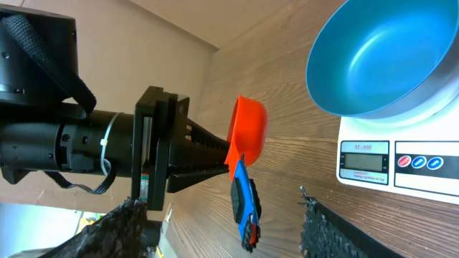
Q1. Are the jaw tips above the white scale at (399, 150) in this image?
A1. no

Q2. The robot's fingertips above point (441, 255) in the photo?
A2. yes

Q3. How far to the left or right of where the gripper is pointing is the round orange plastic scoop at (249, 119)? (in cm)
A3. right 1.8 cm

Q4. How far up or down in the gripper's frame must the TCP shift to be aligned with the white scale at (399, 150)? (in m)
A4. down 0.069 m

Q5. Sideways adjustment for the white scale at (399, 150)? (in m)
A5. right 0.206 m

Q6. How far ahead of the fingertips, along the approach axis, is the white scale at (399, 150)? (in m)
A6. around 0.172 m

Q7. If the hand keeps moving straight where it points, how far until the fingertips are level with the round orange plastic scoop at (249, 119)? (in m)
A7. around 0.111 m

